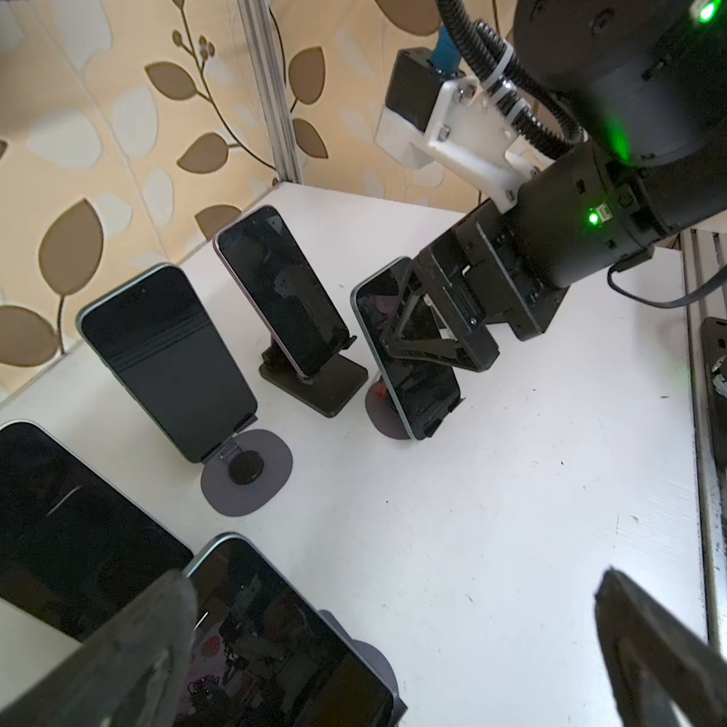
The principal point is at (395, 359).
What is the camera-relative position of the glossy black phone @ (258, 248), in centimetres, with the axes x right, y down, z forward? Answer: (-12.5, -9.5, 36.5)
